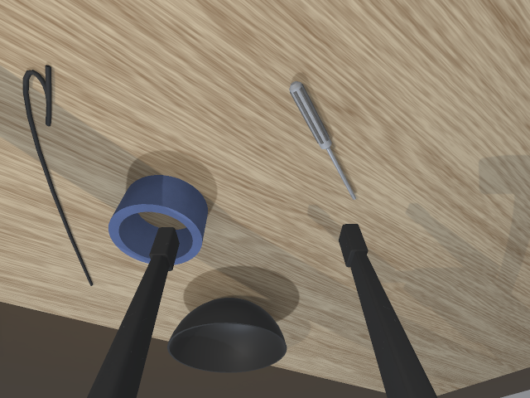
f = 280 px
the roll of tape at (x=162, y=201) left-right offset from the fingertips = left 9.5 cm
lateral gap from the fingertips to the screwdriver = right 5.4 cm
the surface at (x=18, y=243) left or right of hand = left
